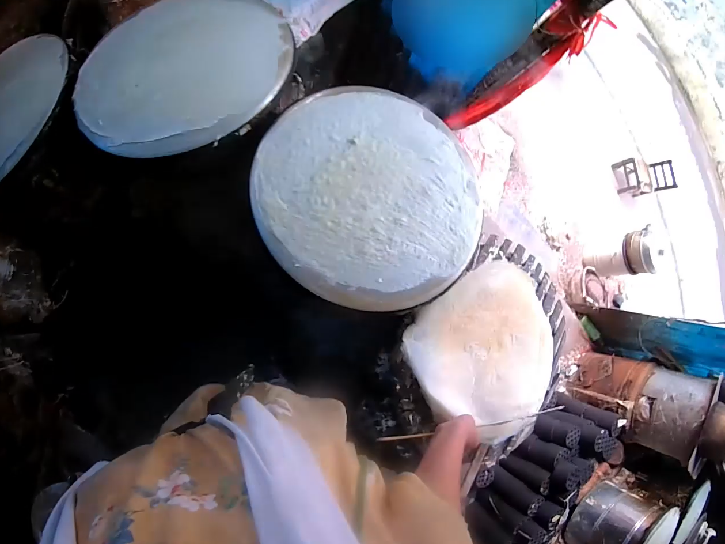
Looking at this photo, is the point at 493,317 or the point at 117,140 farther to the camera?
the point at 493,317

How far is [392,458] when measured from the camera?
0.69 meters

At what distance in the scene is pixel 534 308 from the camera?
716 millimetres

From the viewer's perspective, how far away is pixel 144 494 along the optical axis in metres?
0.18

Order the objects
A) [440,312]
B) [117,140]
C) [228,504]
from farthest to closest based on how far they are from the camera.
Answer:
[440,312], [117,140], [228,504]

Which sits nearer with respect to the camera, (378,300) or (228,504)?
(228,504)

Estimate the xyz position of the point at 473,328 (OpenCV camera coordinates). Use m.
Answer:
(0.217, 0.104, 0.658)

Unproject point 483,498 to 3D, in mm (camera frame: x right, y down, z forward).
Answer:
(544, 955, 1239)

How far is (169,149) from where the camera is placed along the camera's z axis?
16.97 inches

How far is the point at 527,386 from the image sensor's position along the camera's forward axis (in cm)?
71.3

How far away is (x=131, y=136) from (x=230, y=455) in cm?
45.6

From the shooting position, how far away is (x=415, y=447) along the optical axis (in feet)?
2.17

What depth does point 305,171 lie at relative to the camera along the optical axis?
1.639ft

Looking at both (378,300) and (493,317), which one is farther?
(493,317)

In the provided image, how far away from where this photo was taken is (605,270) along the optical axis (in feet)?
6.24

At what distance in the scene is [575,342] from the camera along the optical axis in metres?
1.57

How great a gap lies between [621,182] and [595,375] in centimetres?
177.3

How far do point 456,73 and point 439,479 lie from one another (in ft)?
3.72

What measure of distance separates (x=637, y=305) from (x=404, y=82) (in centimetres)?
218.6

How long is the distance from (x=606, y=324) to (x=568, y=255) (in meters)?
0.66

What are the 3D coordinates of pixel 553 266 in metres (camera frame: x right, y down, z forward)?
(1.083, -0.058, 1.803)

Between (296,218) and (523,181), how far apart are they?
72.17 inches

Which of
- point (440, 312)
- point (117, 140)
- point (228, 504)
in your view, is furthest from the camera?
point (440, 312)
